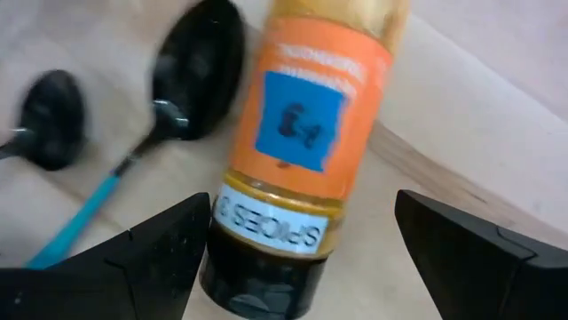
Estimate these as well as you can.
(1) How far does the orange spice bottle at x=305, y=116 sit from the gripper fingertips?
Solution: Approx. 3.9 cm.
